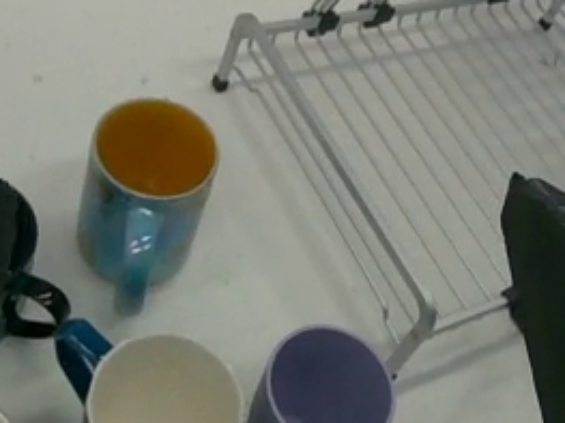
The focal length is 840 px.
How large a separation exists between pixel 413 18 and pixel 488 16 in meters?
0.101

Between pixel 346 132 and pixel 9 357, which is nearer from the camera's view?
pixel 9 357

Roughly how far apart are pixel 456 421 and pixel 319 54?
14.39 inches

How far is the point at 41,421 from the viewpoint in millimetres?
547

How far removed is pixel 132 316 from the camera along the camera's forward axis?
60.2cm

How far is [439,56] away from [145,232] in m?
0.450

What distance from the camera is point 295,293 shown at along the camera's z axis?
64.9cm

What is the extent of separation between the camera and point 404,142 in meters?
0.772

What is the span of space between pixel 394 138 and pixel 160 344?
14.39 inches

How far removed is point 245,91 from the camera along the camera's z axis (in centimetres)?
75.6

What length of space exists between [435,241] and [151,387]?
30.6cm

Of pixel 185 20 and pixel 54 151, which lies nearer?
pixel 54 151

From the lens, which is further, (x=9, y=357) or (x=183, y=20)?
(x=183, y=20)

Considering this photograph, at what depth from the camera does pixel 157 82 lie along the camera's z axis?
73.4 cm

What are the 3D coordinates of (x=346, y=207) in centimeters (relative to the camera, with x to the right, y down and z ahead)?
(5.4, -0.5, 70.9)

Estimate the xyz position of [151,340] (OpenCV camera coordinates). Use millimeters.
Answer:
(-72, 70, 474)

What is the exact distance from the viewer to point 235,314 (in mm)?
626

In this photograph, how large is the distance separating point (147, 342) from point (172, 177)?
14.7cm

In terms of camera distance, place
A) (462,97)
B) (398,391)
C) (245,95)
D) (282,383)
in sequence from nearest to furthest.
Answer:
(282,383)
(398,391)
(245,95)
(462,97)

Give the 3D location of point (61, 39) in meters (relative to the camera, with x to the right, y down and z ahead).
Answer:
(-0.196, -0.152, 0.733)

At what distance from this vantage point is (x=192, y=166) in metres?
0.574

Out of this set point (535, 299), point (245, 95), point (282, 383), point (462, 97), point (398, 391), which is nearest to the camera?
point (535, 299)

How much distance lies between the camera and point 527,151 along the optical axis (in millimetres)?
808
